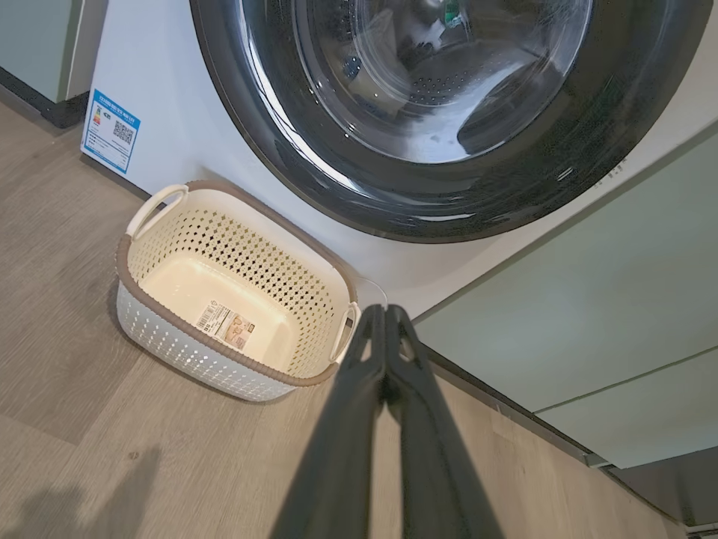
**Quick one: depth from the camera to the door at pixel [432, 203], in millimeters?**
464

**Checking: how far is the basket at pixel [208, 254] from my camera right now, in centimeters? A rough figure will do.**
62

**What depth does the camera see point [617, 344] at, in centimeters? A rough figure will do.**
63

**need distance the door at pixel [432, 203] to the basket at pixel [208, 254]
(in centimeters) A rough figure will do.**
38

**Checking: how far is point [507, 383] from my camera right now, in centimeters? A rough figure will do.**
78

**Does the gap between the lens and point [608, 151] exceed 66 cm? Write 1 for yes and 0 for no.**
0

